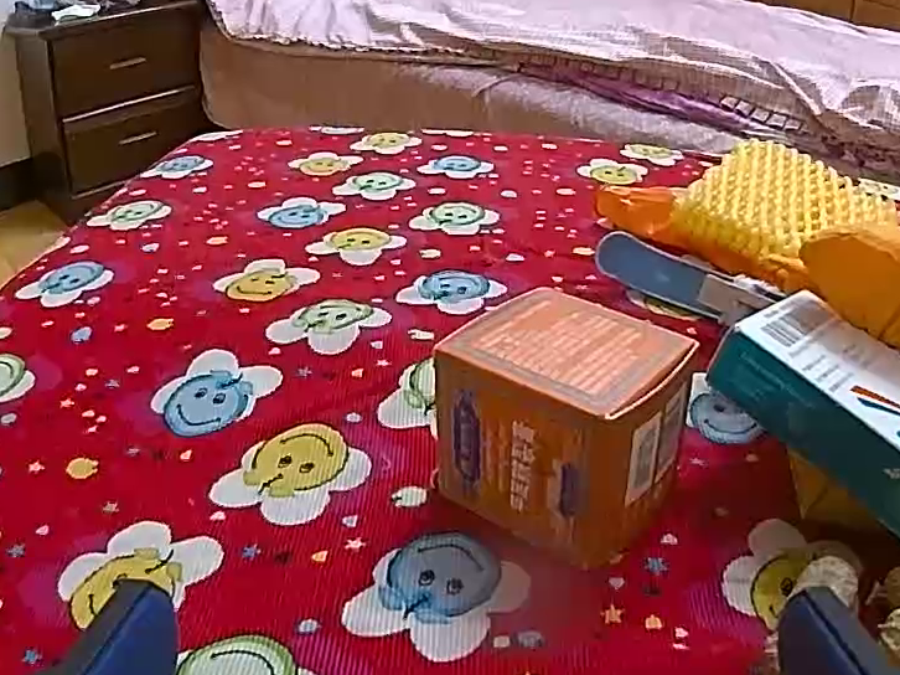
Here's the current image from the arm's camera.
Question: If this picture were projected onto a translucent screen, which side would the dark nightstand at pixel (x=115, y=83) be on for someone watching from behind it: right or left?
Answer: right

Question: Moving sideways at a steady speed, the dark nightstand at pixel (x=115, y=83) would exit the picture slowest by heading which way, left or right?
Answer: right

